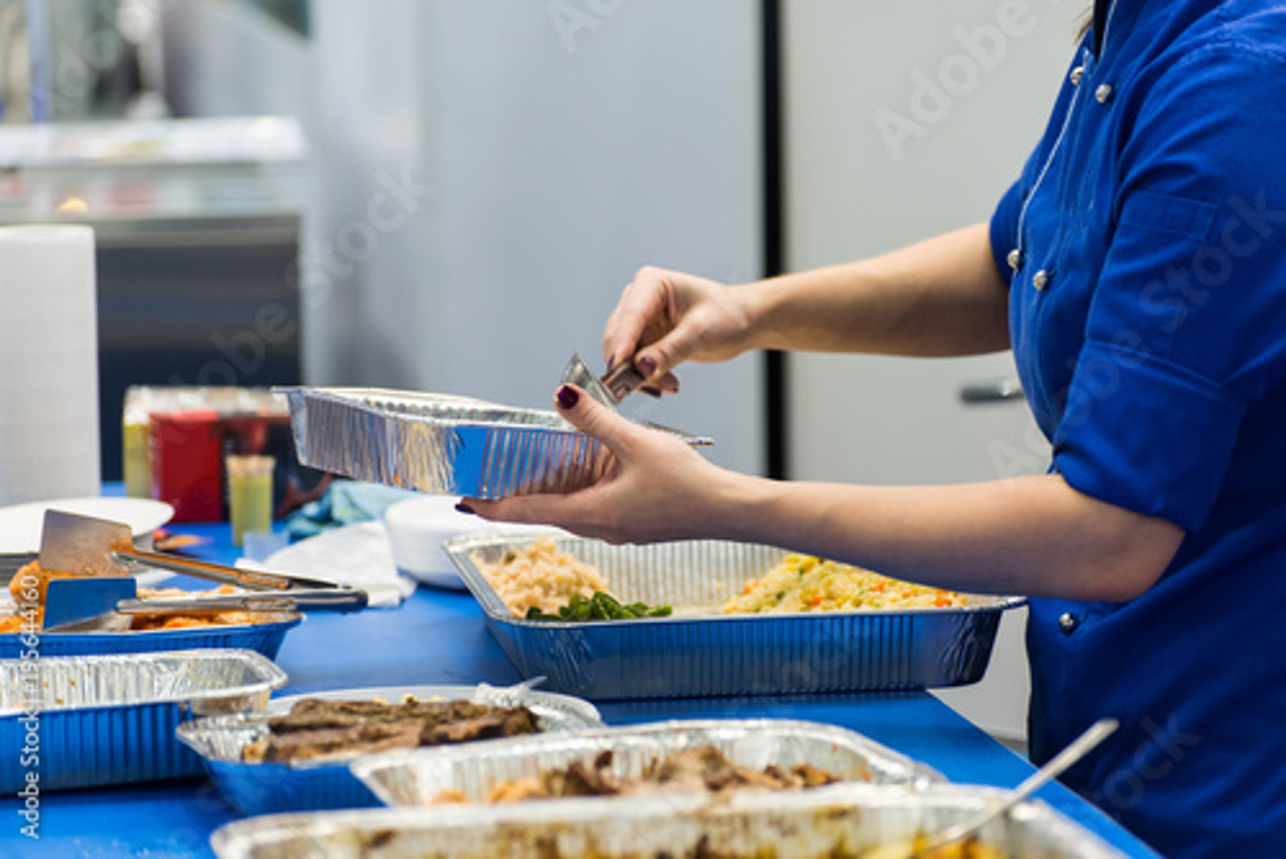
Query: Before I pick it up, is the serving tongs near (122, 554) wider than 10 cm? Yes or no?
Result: no
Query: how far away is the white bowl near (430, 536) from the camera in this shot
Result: 203.6 cm
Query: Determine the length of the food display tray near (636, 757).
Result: 33.3 cm
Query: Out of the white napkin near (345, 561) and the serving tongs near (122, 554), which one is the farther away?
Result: the white napkin
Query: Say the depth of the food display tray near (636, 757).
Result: 141.1 cm
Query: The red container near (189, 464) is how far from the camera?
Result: 231.2 cm
